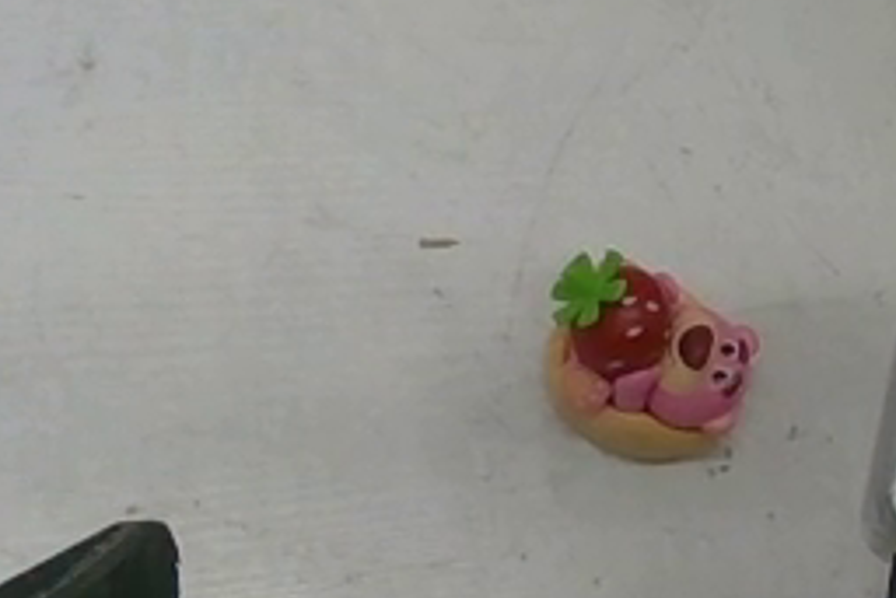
**Would turning the camera left reduce the error in centring the pink toy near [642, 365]?**
No

**Say someone nudges the pink toy straight away from the middle of the picture. Would it slide right or left?**
Right

